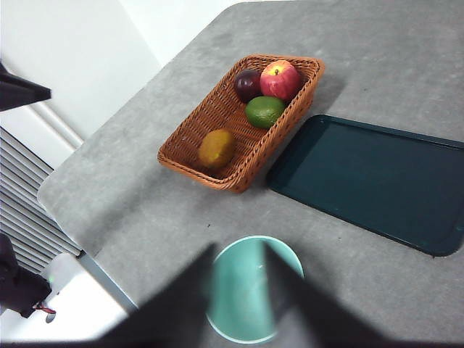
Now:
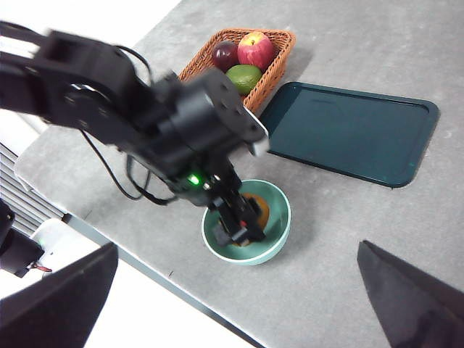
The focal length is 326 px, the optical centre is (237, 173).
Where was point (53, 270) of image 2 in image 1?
[56, 313]
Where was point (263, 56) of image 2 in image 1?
[287, 88]
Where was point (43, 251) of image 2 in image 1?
[50, 290]
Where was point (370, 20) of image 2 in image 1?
[414, 44]
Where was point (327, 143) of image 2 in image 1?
[356, 191]
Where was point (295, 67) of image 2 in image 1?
[324, 97]
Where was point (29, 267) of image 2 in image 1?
[34, 308]
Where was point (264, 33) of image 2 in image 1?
[289, 61]
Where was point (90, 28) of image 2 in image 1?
[128, 48]
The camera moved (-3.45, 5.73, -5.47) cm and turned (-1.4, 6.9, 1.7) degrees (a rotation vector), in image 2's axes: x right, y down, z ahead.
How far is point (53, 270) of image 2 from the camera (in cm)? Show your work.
In image 1: (56, 313)
Lens distortion: small
Corrected for the turn = (56, 313) rotated by (1.4, -6.9, -1.7) degrees = (8, 320)
Shift in y = 320 − 270 = 50 px
Pixels from centre = 320 − 173 = 147 px
Depth = (focal length × move down − pixels from centre × move ahead) ÷ shift = (326 × 5.73 − 147 × (-5.47)) ÷ 50 = (1867.98 − (-804.09)) ÷ 50 = 2672.07 ÷ 50 = 53.4 cm
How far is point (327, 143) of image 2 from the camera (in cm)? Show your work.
In image 1: (356, 191)
Lens distortion: small
Corrected for the turn = (356, 191) rotated by (1.4, -6.9, -1.7) degrees = (313, 180)
Shift in y = 180 − 143 = 37 px
Pixels from centre = 180 − 173 = 7 px
Depth = (focal length × move down − pixels from centre × move ahead) ÷ shift = (326 × 5.73 − 7 × (-5.47)) ÷ 37 = (1867.98 − (-38.29)) ÷ 37 = 1906.27 ÷ 37 = 51.5 cm
